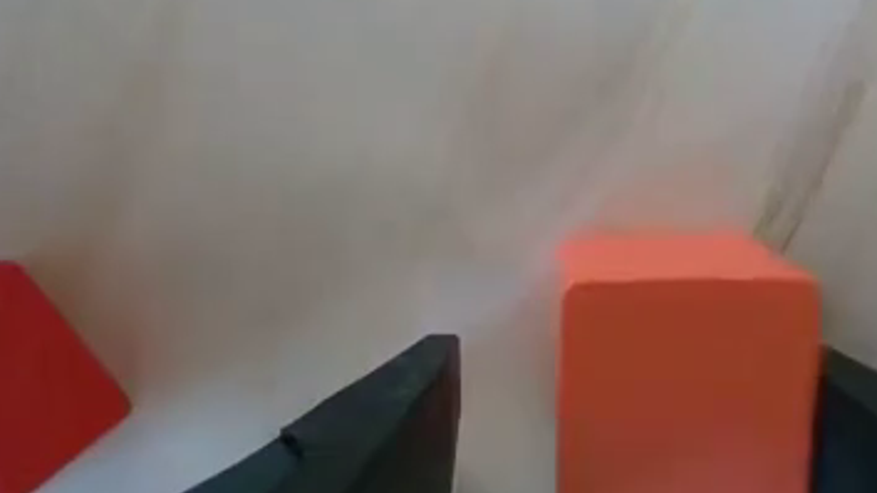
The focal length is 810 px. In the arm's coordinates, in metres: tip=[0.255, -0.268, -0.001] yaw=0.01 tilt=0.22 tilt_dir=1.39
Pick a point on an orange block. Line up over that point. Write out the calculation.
Orange block: at (689, 313)
Where the gripper would land: (634, 377)
Error right in the image ≈ 0.003 m
Error up in the image ≈ 0.014 m
Image right, in the arm's axes = (cos(yaw), sin(yaw)) = (cos(0.01), sin(0.01)) = (1.000, 0.010)
Image up, in the arm's axes = (-sin(yaw), cos(yaw)) = (-0.010, 1.000)
Move = error right * image right + error up * image up = 0.003 * (1.000, 0.010) + 0.014 * (-0.010, 1.000) = (0.003, 0.014) m
Goal = tip + move = (0.255, -0.268) + (0.003, 0.014) = (0.258, -0.254) m
Distance to move = sqrt(0.003^2 + 0.014^2) = 0.014 m
Lined up to begin with (within 0.02 m)? 0.014 < 0.02, so yes
